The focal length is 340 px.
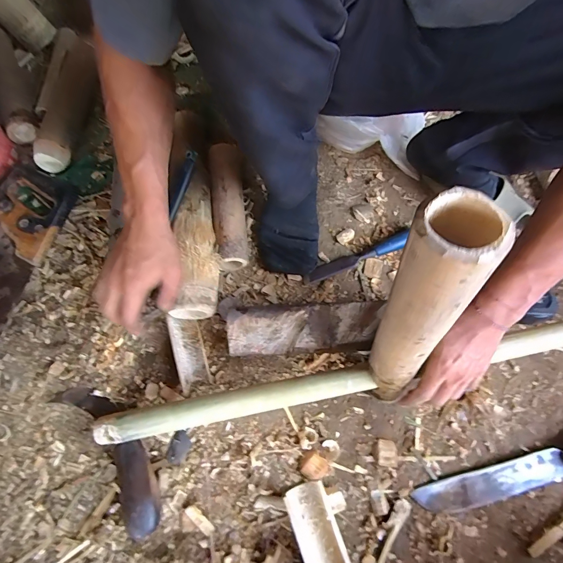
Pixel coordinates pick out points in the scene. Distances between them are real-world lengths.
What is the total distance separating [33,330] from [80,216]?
0.200 metres

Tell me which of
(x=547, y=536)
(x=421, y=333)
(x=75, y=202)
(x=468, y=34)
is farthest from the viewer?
(x=75, y=202)

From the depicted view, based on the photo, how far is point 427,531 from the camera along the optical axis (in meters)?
0.440

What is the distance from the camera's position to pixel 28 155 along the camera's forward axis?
640 millimetres

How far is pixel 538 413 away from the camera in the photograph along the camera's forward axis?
49.6cm

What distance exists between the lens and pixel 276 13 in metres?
0.202

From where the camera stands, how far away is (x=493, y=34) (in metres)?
0.379

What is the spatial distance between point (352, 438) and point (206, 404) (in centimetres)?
20.8

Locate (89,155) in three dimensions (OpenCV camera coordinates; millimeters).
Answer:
(-343, -225, 613)

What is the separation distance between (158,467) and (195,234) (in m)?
0.323

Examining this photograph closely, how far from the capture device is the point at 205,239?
0.515 meters

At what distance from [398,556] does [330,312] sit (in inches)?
12.40

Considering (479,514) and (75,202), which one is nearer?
(479,514)

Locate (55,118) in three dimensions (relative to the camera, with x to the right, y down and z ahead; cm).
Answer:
(-39.0, -28.0, 59.2)

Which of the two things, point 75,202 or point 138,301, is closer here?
point 138,301

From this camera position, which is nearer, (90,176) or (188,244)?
(188,244)

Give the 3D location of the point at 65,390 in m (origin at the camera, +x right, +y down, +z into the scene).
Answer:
(-0.304, 0.154, 0.485)

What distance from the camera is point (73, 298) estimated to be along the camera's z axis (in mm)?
537

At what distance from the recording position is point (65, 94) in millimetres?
645

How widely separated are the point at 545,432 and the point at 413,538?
0.239 meters

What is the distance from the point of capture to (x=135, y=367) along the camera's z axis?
511 mm

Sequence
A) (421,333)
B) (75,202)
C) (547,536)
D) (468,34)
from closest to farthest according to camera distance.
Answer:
(421,333), (468,34), (547,536), (75,202)

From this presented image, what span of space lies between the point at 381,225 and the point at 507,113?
0.231 m
